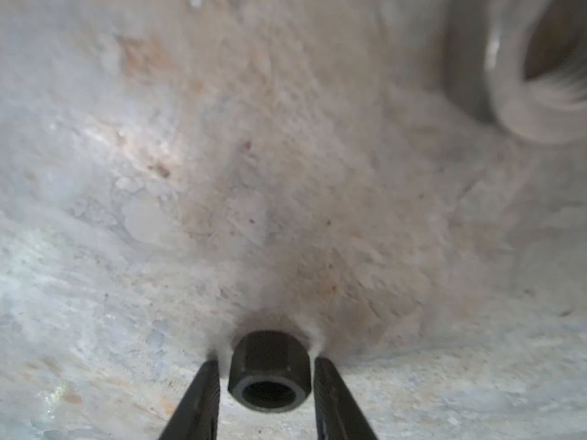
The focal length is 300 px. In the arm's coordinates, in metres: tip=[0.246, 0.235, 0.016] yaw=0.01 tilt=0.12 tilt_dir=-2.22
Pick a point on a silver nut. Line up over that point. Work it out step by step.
Silver nut: at (577, 38)
Spot straight below the gripper: (261, 379)
Offset right in the image ~ 0.045 m
Offset up in the image ~ 0.090 m
Image right, in the arm's axes = (cos(yaw), sin(yaw)) = (cos(0.01), sin(0.01)) = (1.000, 0.010)
Image up, in the arm's axes = (-sin(yaw), cos(yaw)) = (-0.010, 1.000)
Move = offset right * image right + offset up * image up = 0.045 * (1.000, 0.010) + 0.090 * (-0.010, 1.000) = (0.044, 0.090) m
Target = tip + move = (0.246, 0.235) + (0.044, 0.090) = (0.290, 0.325) m
Length of the move = sqrt(0.044**2 + 0.090**2) = 0.100 m
Already lined up (within 0.02 m)? 0.100 >= 0.02, so no
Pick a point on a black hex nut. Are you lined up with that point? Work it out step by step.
Black hex nut: at (266, 377)
Spot straight below the gripper: (261, 379)
Offset right in the image ~ 0.001 m
Offset up in the image ~ 0.013 m
Image right, in the arm's axes = (cos(yaw), sin(yaw)) = (cos(0.01), sin(0.01)) = (1.000, 0.010)
Image up, in the arm's axes = (-sin(yaw), cos(yaw)) = (-0.010, 1.000)
Move = offset right * image right + offset up * image up = 0.001 * (1.000, 0.010) + 0.013 * (-0.010, 1.000) = (0.001, 0.013) m
Target = tip + move = (0.246, 0.235) + (0.001, 0.013) = (0.247, 0.248) m
Length of the move = sqrt(0.001**2 + 0.013**2) = 0.013 m
Lined up (within 0.02 m)? 0.013 < 0.02, so yes
